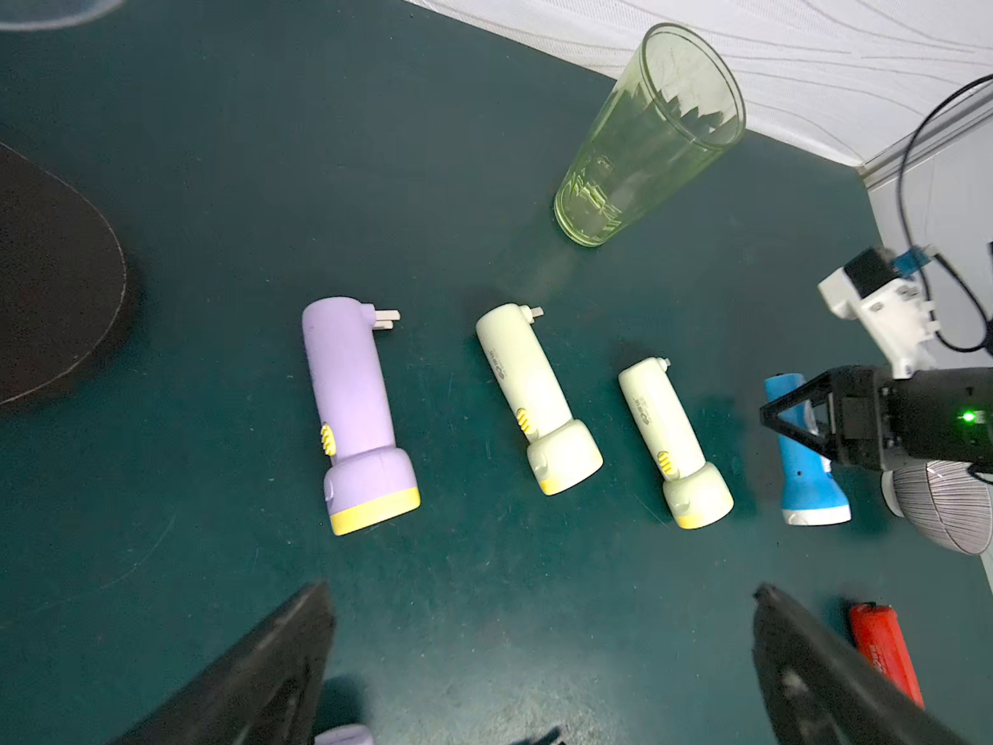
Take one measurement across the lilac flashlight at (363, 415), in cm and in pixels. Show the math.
Physical size ≈ 11.8 cm
Opposite edges: (348, 297), (377, 522)
Apparent size = √((377 − 348)² + (522 − 297)²) = 227 px
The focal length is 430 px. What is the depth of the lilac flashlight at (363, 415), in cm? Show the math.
Distance = focal length × physical size / apparent size = 430 × 11.8 / 227 = 22.4 cm
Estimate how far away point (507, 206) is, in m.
0.352
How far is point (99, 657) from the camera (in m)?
0.193
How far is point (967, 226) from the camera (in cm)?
57.1
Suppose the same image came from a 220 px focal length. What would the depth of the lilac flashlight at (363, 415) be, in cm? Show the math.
Distance = focal length × physical size / apparent size = 220 × 11.8 / 227 = 11.4 cm
